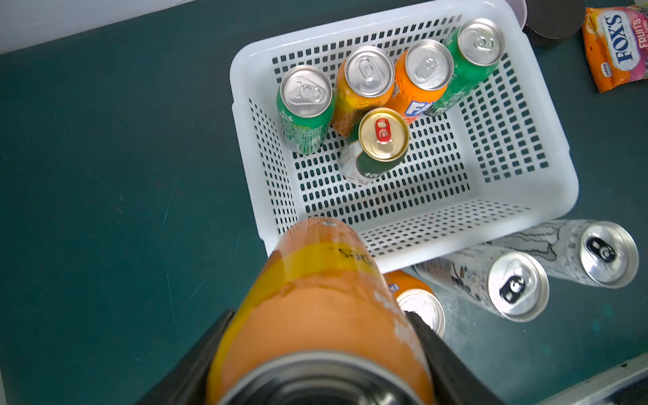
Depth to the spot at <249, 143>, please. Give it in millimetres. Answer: 241 mm.
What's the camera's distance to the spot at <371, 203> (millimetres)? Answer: 343 mm.
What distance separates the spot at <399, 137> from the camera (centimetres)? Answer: 23.4 cm.
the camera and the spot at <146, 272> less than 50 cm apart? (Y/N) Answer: Y.
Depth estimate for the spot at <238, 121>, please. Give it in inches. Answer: 9.6 in.
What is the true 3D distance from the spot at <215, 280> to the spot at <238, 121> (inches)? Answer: 8.4 in.
